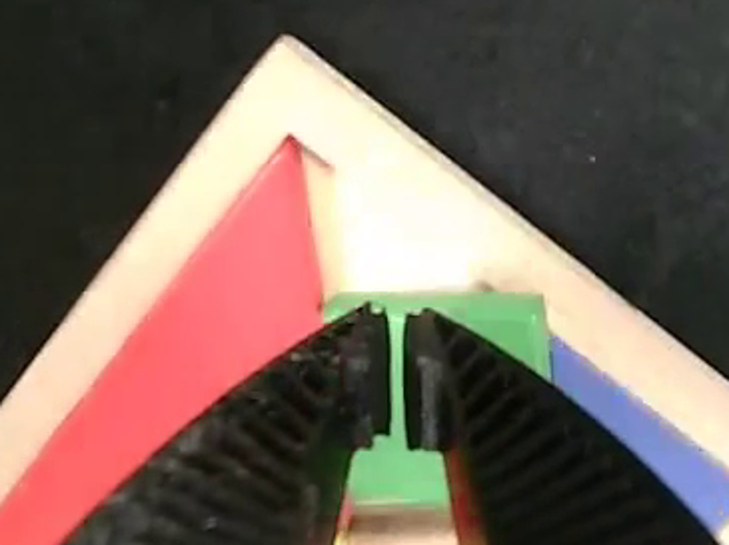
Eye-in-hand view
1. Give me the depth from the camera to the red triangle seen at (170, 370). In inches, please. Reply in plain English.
Looking through the camera, the red triangle seen at (170, 370) is about 6.4 in away.
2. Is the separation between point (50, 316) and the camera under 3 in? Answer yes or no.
no
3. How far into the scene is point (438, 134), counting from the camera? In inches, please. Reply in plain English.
In camera coordinates, point (438, 134) has a depth of 6.0 in.
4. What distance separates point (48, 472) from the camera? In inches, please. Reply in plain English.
In this image, the depth of point (48, 472) is roughly 6.8 in.
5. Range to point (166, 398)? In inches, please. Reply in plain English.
In this image, the depth of point (166, 398) is roughly 6.5 in.
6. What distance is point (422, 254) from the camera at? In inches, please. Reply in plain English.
From the look of it, point (422, 254) is 6.1 in from the camera.
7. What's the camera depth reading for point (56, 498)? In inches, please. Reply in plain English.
The depth at point (56, 498) is 6.8 in.
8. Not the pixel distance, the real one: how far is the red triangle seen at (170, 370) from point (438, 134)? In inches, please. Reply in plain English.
Going straight from the red triangle seen at (170, 370) to point (438, 134) covers 2.4 in.
